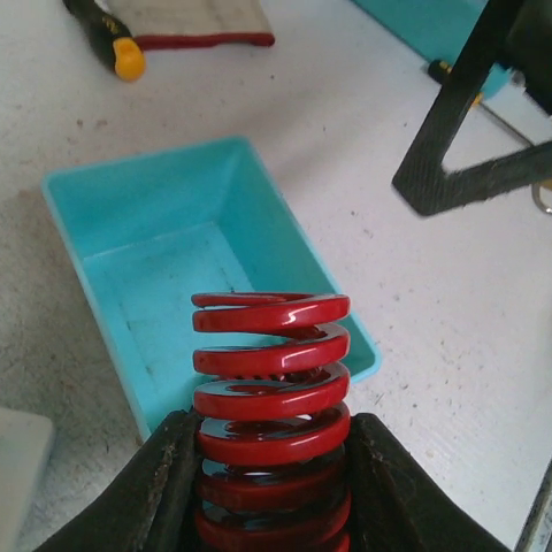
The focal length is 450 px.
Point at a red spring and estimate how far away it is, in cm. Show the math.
Pixel: (271, 489)
Endpoints: (202, 423), (348, 422)
Span in pixels = √((348 - 202)² + (423 - 422)²) = 146 px
Real span ≈ 2.8 cm
Distance = focal length × real span / span in pixels = 450 × 2.8 / 146 = 8.6 cm
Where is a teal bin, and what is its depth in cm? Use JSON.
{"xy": [159, 229], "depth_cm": 27.6}
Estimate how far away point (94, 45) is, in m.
0.333
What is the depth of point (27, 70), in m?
0.319
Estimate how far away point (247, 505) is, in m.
0.079
